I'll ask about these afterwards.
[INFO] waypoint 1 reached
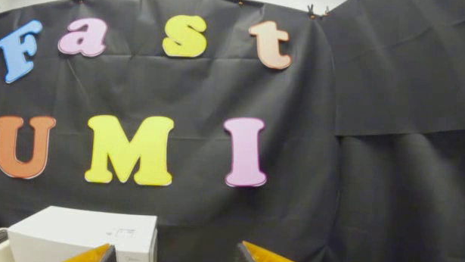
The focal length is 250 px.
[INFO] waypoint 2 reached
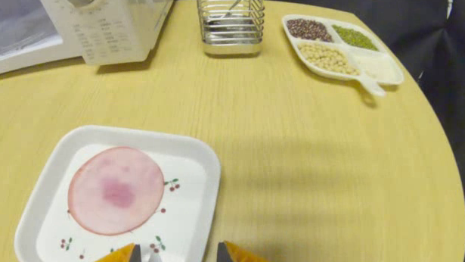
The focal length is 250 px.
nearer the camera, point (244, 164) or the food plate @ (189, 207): the food plate @ (189, 207)
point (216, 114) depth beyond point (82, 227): 8.2 centimeters
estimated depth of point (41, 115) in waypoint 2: 22.0 centimeters
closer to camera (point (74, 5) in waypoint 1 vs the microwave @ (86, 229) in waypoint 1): the microwave @ (86, 229) in waypoint 1
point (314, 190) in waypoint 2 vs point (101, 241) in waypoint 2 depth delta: 4.2 centimeters
